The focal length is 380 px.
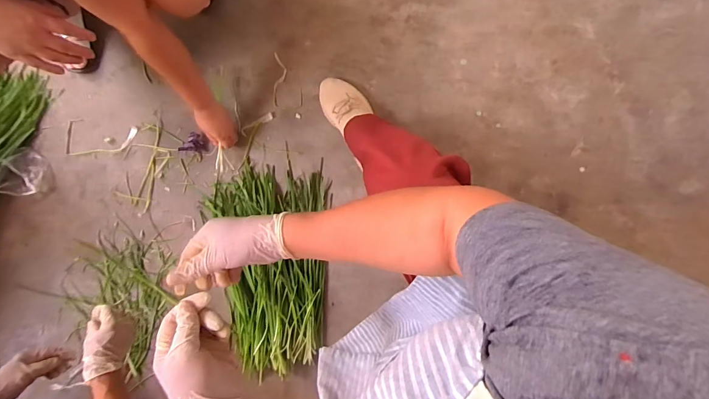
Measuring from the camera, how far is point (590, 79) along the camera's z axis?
88.1cm

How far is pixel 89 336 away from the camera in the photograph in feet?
2.384

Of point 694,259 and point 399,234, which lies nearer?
point 399,234

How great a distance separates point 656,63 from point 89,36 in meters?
1.157

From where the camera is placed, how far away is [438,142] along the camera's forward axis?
0.878m

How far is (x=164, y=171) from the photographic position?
914 mm

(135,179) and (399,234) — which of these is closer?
(399,234)

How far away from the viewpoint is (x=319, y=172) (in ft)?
2.908

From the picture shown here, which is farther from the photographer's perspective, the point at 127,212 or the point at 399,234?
the point at 127,212

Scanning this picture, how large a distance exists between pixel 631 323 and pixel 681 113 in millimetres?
977

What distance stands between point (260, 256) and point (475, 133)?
63.0cm

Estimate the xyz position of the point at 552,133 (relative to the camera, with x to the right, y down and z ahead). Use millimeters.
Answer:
(453, -151, 874)

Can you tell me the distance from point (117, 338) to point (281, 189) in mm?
430

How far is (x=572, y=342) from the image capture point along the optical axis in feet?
0.587

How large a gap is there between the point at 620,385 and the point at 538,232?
0.130 meters

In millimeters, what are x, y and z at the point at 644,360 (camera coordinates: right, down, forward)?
(118, 66, 157)

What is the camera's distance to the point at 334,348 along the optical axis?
0.675 meters

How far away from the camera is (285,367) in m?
0.826

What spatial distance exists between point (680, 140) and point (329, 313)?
0.887 metres

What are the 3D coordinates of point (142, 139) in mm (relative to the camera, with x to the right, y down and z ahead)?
(-525, -148, 933)

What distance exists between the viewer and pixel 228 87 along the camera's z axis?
2.988 ft
